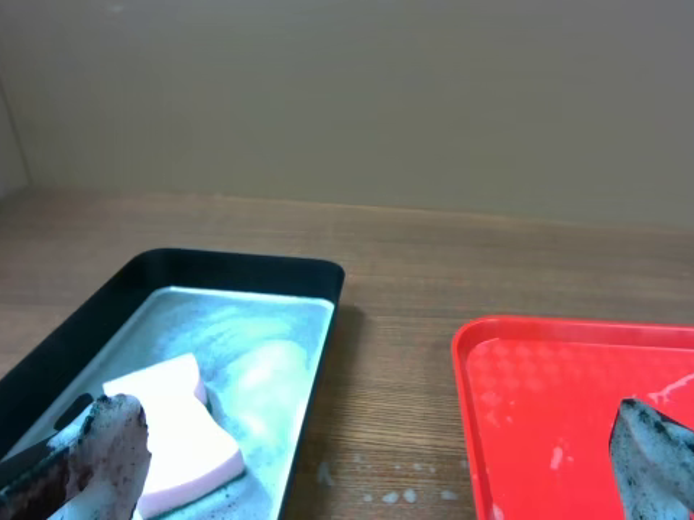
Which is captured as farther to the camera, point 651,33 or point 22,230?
point 22,230

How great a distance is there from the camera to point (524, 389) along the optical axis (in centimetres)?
33.4

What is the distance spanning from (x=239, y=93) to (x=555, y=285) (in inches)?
16.80

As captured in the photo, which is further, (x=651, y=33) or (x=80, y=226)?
(x=80, y=226)

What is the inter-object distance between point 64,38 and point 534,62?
0.55 m

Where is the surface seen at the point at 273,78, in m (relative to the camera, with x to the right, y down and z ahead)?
(-0.086, -0.216, 0.564)

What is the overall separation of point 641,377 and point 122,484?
0.37m

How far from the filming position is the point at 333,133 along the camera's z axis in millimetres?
587

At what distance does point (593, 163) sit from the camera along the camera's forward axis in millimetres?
561

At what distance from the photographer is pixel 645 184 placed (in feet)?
1.85

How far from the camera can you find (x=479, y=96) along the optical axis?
0.54 meters

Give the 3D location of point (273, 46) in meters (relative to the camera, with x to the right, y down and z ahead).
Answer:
(-0.083, -0.246, 0.547)

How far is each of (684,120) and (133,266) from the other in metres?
0.61

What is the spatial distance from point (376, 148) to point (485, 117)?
13.6 centimetres

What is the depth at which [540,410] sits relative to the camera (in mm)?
317

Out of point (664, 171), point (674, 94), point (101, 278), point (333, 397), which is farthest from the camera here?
point (664, 171)

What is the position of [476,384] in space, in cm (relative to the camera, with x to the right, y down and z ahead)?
(9.5, 9.2, 33.9)

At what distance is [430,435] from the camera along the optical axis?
302 mm

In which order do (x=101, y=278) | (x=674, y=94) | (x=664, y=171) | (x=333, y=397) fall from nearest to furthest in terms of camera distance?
(x=333, y=397), (x=101, y=278), (x=674, y=94), (x=664, y=171)

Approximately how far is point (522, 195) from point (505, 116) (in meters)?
0.11

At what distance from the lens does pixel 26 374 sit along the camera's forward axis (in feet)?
1.01

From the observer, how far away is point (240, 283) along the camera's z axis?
434mm
